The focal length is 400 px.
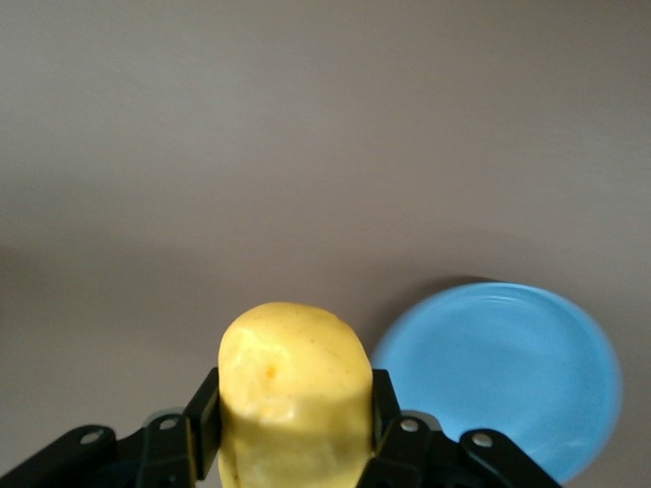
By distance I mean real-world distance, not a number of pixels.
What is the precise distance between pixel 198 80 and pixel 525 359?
14.56 inches

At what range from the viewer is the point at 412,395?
0.348 m

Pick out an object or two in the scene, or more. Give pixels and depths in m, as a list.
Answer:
- blue plate (505,371): 0.341 m
- potato (295,391): 0.127 m

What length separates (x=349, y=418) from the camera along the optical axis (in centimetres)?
13.0

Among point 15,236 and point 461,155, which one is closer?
point 461,155

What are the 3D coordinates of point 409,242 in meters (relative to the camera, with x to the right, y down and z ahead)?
(0.070, -0.003, 0.340)

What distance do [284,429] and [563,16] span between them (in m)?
0.360

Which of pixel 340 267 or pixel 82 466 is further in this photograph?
pixel 340 267

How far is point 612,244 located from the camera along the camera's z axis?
12.86 inches

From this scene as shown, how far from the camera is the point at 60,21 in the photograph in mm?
338

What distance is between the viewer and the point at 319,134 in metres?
0.334

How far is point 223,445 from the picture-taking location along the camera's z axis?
13.6 centimetres

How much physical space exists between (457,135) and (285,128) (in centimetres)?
14.4

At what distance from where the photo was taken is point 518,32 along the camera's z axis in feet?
1.018

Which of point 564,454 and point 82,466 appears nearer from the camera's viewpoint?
point 82,466

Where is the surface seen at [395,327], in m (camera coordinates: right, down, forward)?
(0.058, 0.071, 0.341)

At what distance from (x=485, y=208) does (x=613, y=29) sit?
0.546ft

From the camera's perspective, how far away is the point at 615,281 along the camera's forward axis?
33.0 centimetres
